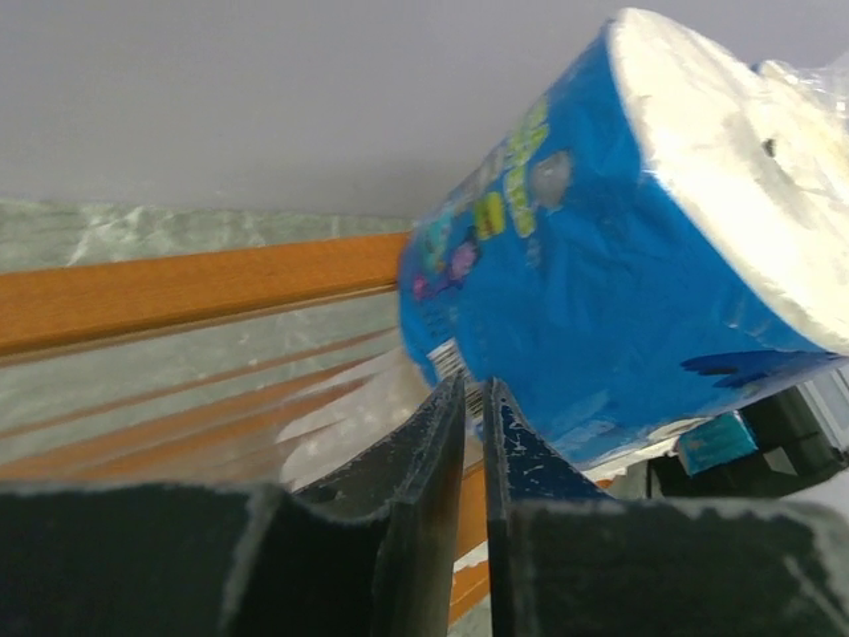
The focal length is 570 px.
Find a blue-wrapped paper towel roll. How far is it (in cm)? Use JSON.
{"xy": [645, 275], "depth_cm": 12.3}
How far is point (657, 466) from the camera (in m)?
0.705
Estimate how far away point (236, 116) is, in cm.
42.5
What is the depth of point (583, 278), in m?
0.133
